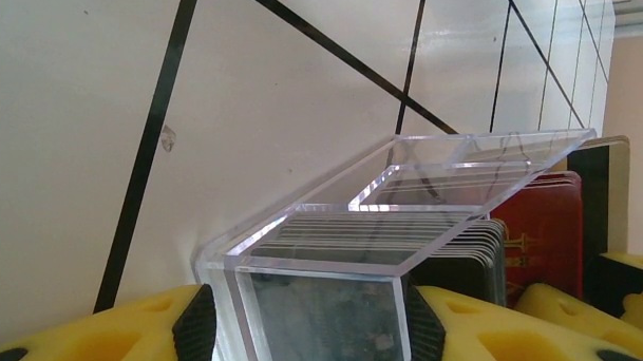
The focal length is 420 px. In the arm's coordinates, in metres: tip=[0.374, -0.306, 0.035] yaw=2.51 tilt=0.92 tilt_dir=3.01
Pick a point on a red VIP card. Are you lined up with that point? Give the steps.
Red VIP card: pixel (541, 215)
Where the gripper would land if it went straight down: (309, 304)
Offset right in the picture ≈ 0.060 m
Offset up in the picture ≈ 0.015 m
Picture right, in the arm's axes = (cos(yaw), sin(yaw)) = (cos(2.51), sin(2.51)) = (-0.807, 0.590)
Picture up, in the arm's axes = (-sin(yaw), cos(yaw)) = (-0.590, -0.807)
Move = offset right × picture right + offset up × picture up = 0.060 × (-0.807, 0.590) + 0.015 × (-0.590, -0.807) = (-0.057, 0.023) m
New position = tip + move = (0.374, -0.306) + (-0.057, 0.023) = (0.317, -0.283) m
Distance to move = √((-0.057)² + 0.023²) = 0.061 m
Lined up (within 0.02 m)? 0.061 ≥ 0.02, so no
